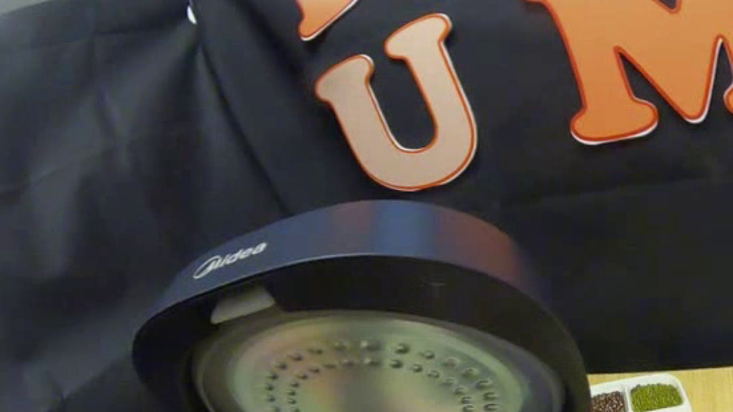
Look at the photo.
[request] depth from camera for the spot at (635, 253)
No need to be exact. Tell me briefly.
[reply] Depth: 0.52 m.
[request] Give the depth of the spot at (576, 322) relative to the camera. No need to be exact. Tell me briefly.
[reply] That's 0.60 m.
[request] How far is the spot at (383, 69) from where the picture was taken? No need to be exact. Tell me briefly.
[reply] 0.67 m.
